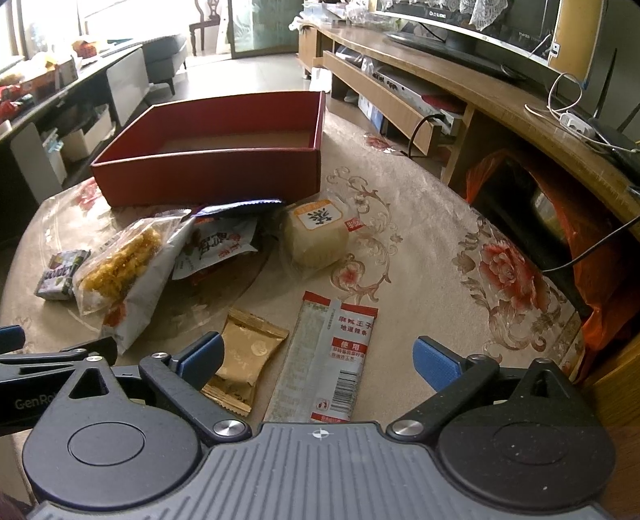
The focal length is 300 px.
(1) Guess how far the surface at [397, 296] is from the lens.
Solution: approximately 0.248 m
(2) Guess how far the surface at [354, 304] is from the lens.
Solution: approximately 0.244 m
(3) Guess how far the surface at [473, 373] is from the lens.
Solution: approximately 0.075 m
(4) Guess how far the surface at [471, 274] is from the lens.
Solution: approximately 0.264 m
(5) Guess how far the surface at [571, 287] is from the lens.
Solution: approximately 0.282 m
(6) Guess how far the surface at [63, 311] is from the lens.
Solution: approximately 0.221 m
